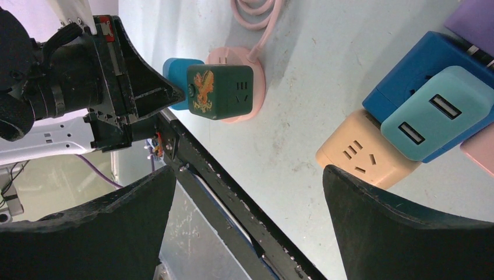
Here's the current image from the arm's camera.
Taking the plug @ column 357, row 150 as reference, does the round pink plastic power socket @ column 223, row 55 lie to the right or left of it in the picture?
left
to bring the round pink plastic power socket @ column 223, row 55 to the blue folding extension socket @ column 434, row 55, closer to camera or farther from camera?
closer
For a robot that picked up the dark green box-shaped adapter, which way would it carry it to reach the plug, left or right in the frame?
right
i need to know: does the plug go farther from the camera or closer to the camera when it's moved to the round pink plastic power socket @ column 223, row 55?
farther
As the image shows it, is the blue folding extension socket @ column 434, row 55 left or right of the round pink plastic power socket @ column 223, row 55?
right
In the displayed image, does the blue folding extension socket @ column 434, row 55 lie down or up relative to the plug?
up
